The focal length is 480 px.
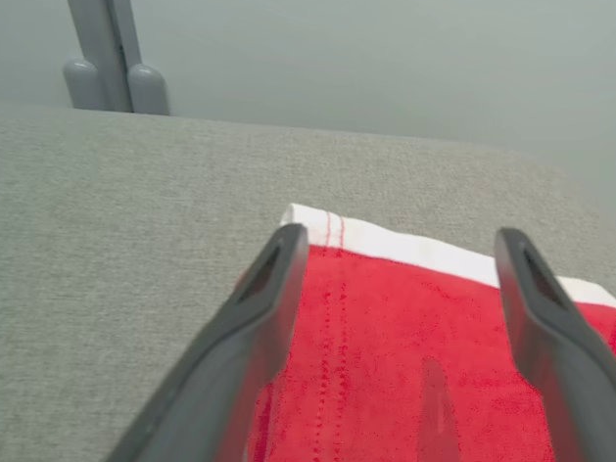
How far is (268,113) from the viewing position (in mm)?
631

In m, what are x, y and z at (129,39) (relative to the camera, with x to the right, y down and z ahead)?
(-0.196, -0.215, 0.575)

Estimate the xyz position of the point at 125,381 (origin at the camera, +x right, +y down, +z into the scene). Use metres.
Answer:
(-0.064, 0.053, 0.188)

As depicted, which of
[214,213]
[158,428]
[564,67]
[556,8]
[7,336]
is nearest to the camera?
[158,428]

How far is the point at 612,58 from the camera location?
0.517m

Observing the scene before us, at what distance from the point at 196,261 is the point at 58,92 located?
1.652ft

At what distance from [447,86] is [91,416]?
0.524 metres

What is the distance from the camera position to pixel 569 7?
48.0cm

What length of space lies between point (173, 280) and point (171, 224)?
0.033 meters

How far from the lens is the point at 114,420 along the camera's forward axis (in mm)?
179

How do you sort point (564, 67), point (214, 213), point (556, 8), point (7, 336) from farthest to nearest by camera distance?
1. point (564, 67)
2. point (556, 8)
3. point (214, 213)
4. point (7, 336)

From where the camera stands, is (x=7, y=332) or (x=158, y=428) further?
(x=7, y=332)

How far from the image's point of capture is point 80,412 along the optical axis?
0.592 ft

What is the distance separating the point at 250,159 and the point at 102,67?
1.322 ft

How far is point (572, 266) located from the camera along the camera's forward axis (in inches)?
9.75

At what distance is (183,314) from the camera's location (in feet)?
0.684

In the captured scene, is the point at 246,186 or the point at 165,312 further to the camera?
the point at 246,186

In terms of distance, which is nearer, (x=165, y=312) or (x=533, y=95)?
(x=165, y=312)

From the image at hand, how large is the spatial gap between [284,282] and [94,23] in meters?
0.572

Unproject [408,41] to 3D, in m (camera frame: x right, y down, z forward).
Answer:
(0.115, -0.220, 0.537)

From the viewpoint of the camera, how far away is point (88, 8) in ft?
1.815

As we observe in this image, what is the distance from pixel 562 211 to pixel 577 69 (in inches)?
13.92

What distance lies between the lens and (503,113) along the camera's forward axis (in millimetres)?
594
